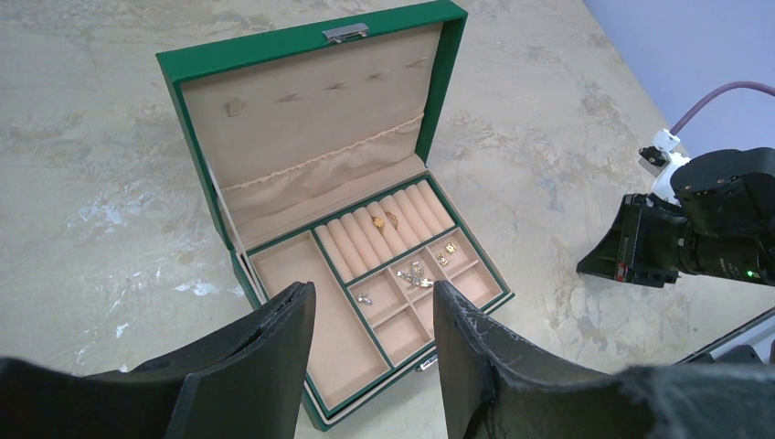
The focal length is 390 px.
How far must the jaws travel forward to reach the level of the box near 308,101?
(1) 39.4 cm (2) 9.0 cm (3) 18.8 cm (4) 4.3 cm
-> (3)
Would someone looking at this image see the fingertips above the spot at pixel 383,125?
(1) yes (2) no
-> (2)
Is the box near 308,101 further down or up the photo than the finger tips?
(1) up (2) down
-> (1)
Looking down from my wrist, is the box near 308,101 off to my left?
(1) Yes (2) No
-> (1)
